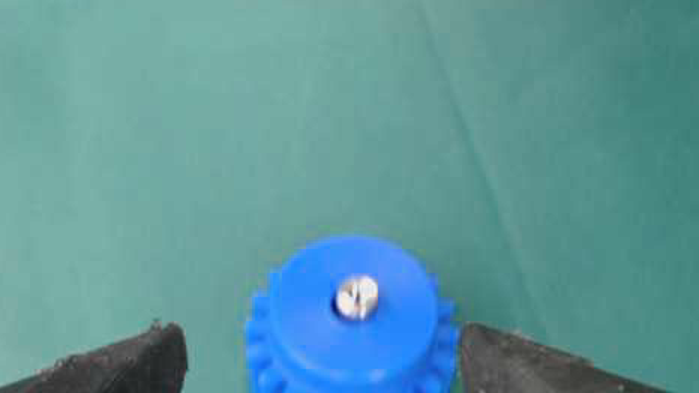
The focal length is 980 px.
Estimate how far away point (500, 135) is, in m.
0.368
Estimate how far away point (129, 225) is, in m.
0.345
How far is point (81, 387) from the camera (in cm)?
11.6
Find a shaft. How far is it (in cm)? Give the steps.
Position in the image: (357, 296)
Endpoints: (335, 297), (377, 297)
Apparent size = 377 - 335 = 42 px
Physical size ≈ 1.2 cm
Distance from the camera = focal length * physical size / apparent size = 980 * 1.2 / 42 = 28.0 cm
